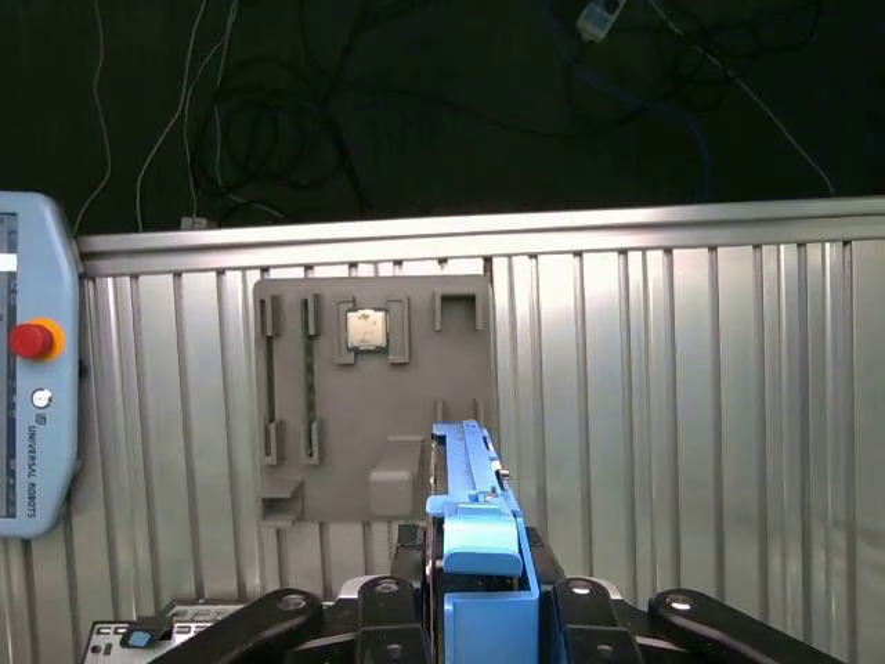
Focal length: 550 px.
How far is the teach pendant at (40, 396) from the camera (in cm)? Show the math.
True size ≈ 29.3 cm
Endpoints: (40, 194), (40, 536)
Size in the image = 536 - 194 = 342 px
Distance = focal length × true size / size in the image = 550 × 29.3 / 342 = 47.1 cm
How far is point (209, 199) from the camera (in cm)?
132.2
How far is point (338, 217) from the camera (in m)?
1.31
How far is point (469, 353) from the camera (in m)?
0.48
